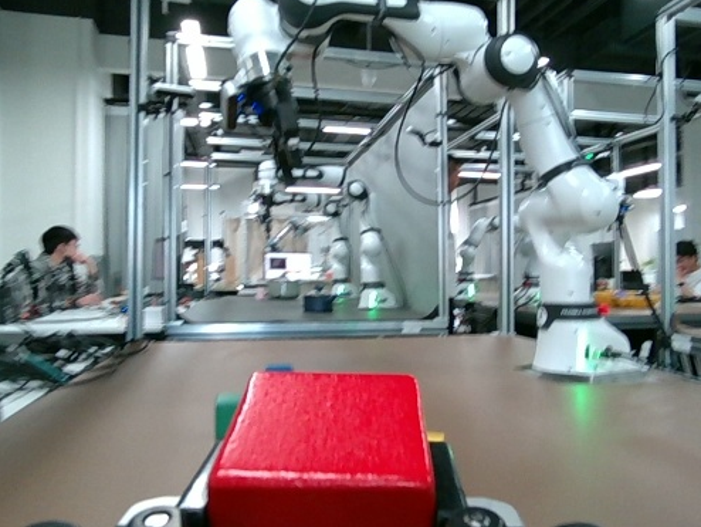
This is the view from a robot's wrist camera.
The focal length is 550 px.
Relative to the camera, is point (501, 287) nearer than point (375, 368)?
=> Nope.
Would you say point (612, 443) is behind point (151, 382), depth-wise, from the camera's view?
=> Nope.
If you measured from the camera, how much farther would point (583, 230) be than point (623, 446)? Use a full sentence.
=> The distance from the camera to point (583, 230) exceeds that to point (623, 446) by 0.373 m.
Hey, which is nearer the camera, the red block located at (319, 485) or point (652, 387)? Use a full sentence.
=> Between the red block located at (319, 485) and point (652, 387), the one more in the foreground is the red block located at (319, 485).
